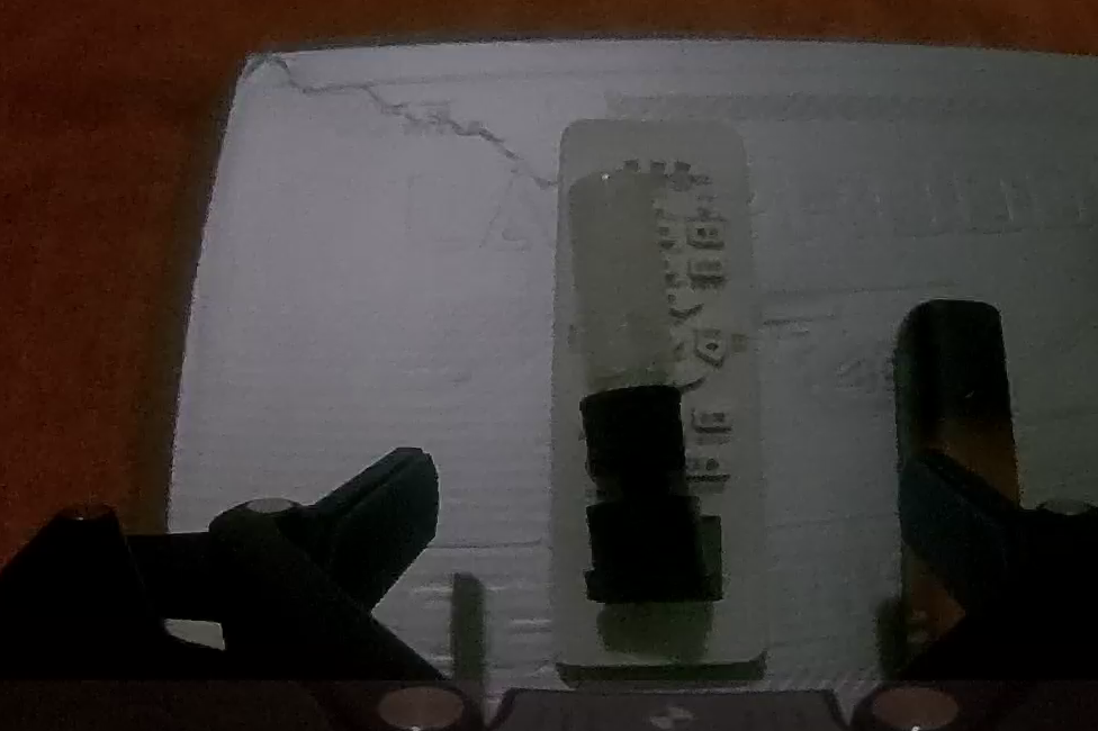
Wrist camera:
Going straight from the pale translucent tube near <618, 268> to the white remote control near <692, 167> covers 3.6 centimetres.
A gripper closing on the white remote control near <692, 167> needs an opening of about 4.9 centimetres.
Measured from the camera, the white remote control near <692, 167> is 22.3 centimetres away.
